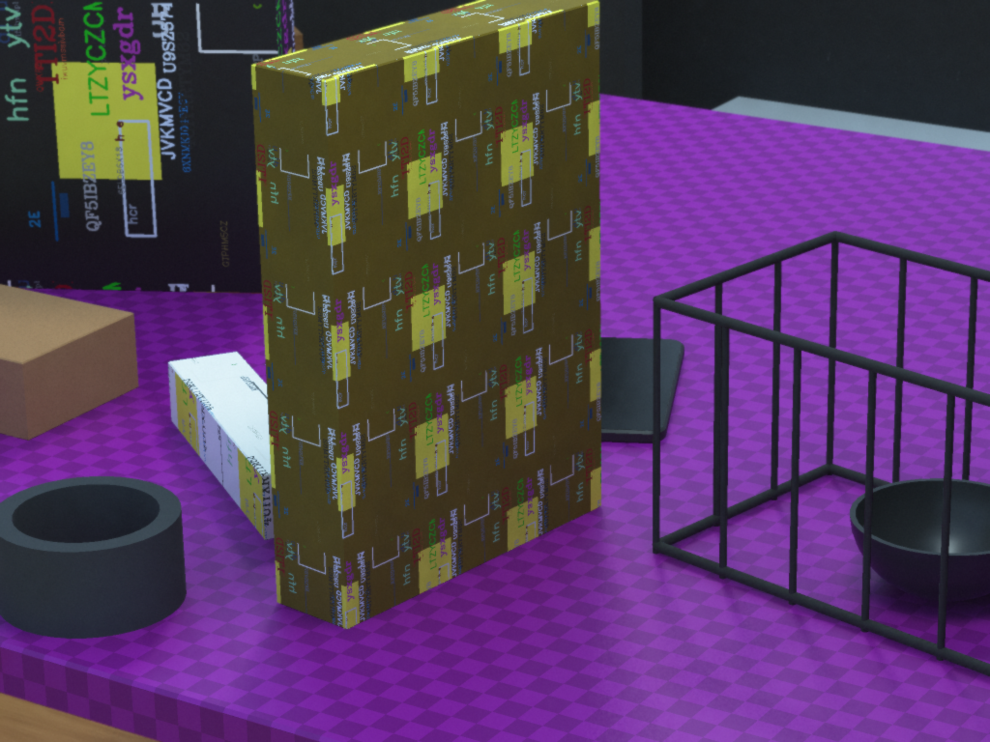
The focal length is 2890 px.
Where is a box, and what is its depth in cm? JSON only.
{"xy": [429, 297], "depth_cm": 145.9}
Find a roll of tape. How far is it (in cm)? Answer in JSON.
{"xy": [91, 572], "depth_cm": 145.2}
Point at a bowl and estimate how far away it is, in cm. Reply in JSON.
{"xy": [919, 527], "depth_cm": 153.8}
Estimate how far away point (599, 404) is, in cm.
158.7
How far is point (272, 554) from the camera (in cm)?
155.8
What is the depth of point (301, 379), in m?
1.438
